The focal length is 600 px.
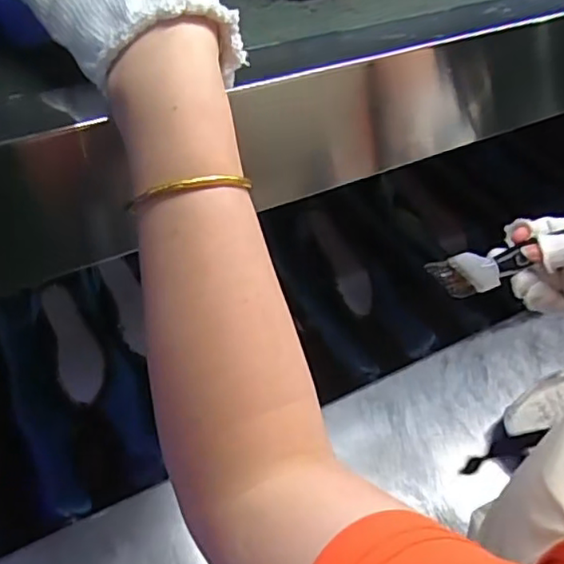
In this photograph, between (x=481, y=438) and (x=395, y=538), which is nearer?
(x=395, y=538)

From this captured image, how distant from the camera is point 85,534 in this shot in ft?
1.839

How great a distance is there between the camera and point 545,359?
2.510 feet

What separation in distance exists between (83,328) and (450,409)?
1.452 feet

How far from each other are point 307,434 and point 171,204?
0.115 m

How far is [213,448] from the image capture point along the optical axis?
0.241m

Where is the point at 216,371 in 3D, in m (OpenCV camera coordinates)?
(-0.028, 0.037, 0.248)

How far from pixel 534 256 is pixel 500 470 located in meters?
0.196

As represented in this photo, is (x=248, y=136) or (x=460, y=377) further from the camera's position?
(x=460, y=377)

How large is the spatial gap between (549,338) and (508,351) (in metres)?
0.062

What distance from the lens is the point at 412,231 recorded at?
922mm

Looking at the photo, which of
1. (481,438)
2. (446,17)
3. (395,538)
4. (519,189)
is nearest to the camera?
(395,538)

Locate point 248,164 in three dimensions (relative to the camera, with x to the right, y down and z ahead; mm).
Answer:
(-35, -123, 620)

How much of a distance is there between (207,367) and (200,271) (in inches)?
1.60

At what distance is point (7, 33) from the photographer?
1.103 feet

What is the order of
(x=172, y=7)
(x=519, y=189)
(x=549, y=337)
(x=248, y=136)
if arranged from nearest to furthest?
(x=172, y=7), (x=248, y=136), (x=549, y=337), (x=519, y=189)

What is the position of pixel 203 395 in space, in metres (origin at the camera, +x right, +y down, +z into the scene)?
(-0.033, 0.046, 0.246)

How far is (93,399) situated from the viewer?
71.6 cm

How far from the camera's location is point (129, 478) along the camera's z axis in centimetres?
67.2

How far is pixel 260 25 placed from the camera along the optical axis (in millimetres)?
390

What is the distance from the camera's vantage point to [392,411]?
694 mm

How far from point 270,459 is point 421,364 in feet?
1.720

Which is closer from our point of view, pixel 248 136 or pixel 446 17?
pixel 446 17
